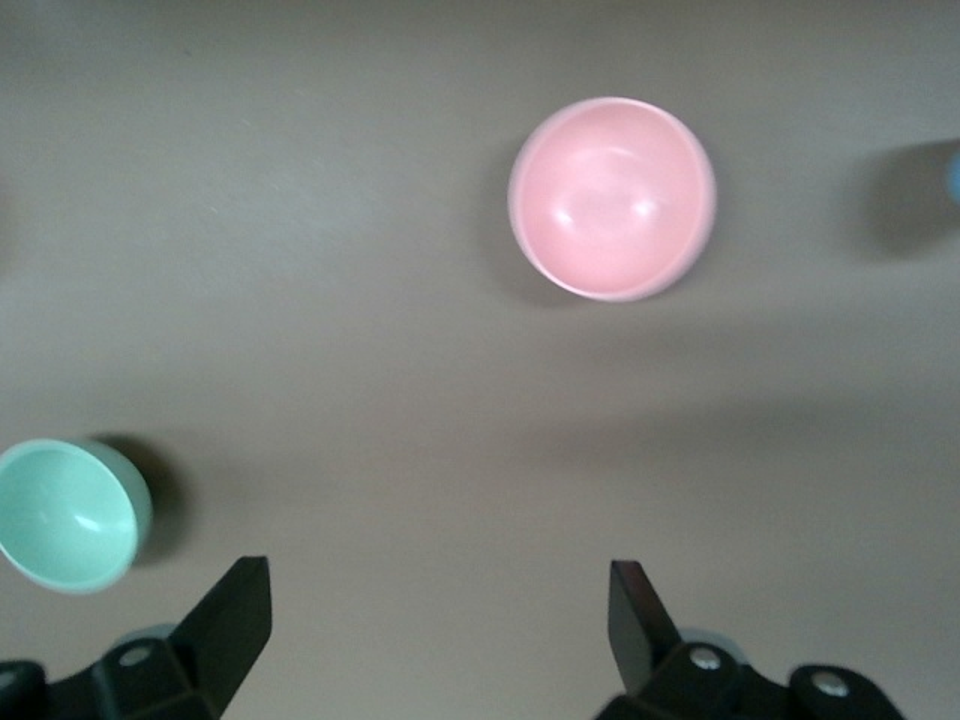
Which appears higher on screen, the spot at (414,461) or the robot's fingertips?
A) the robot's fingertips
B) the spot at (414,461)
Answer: B)
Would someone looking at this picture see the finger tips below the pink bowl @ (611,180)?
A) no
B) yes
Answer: B)
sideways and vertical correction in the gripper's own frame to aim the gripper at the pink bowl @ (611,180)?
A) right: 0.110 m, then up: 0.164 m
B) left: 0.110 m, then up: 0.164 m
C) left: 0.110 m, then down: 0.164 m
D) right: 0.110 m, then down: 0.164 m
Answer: A)
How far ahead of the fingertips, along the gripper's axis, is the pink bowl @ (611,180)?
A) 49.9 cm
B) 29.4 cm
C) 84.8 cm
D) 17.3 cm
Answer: B)
